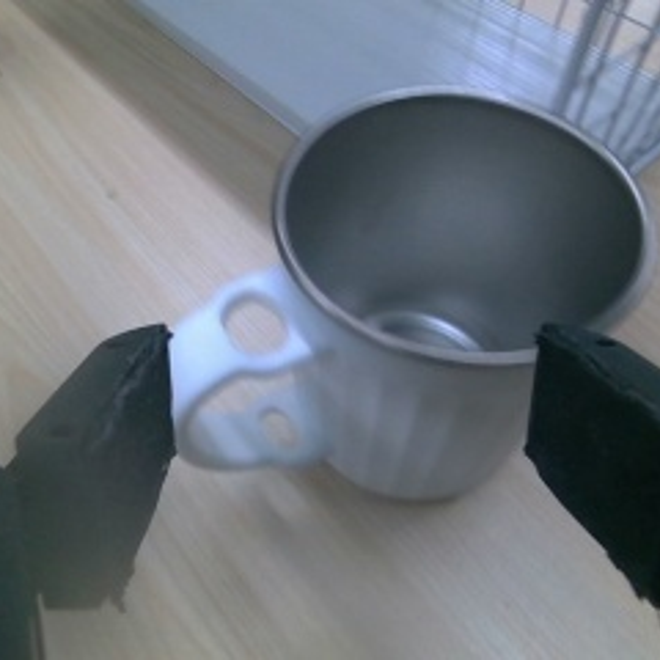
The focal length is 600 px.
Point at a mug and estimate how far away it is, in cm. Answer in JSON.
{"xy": [463, 226], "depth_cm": 19.6}
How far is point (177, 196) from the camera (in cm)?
28.5
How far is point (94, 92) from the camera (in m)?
0.334
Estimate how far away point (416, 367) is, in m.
0.133
